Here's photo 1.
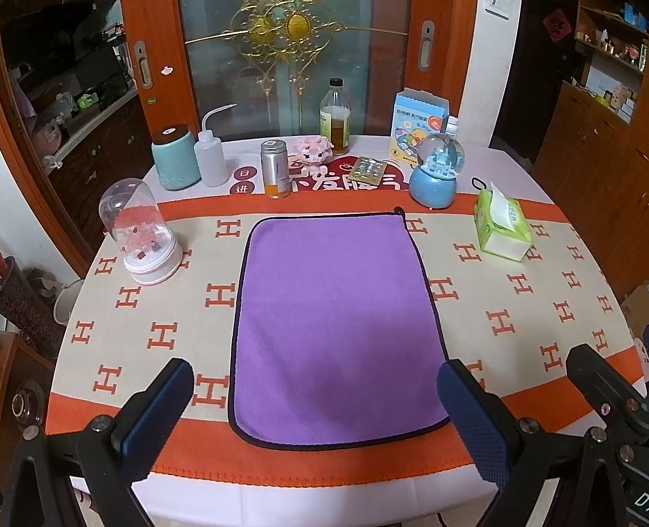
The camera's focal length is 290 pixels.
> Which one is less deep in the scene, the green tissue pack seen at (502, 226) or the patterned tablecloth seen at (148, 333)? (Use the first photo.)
patterned tablecloth
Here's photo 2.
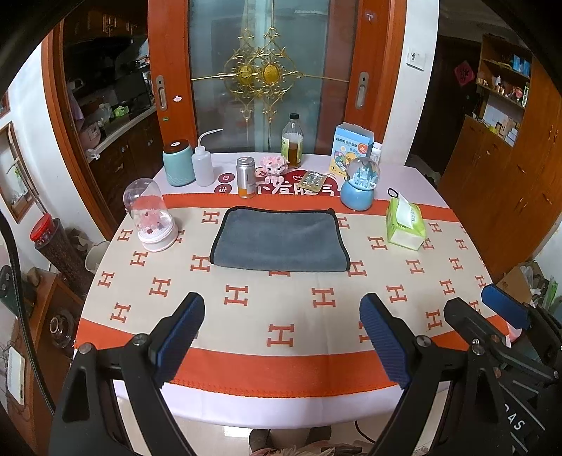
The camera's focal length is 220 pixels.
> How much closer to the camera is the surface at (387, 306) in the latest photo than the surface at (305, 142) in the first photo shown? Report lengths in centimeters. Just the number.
19.8
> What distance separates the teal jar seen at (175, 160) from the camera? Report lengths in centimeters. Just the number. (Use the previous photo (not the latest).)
55.4
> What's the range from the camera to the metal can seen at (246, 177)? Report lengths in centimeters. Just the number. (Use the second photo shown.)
57.2
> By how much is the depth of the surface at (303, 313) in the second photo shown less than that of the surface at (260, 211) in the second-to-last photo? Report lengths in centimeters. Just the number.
15.9
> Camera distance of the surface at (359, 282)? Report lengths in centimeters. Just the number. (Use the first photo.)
43.9
